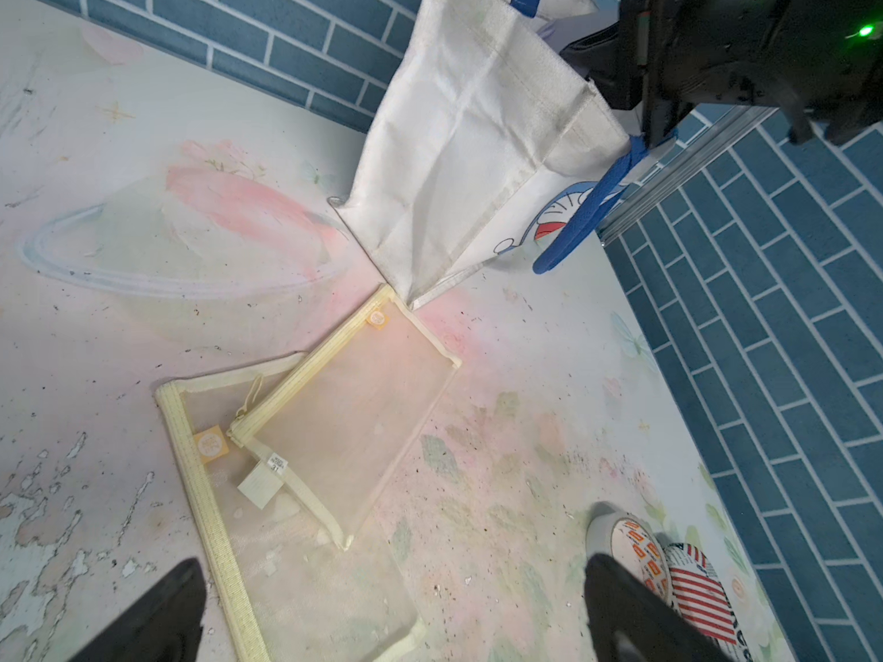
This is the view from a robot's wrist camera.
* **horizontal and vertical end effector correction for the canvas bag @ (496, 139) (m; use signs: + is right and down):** [+0.08, -0.08]
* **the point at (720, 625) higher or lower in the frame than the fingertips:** lower
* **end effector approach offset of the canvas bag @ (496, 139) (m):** 0.29
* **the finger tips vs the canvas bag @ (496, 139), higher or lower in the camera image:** lower
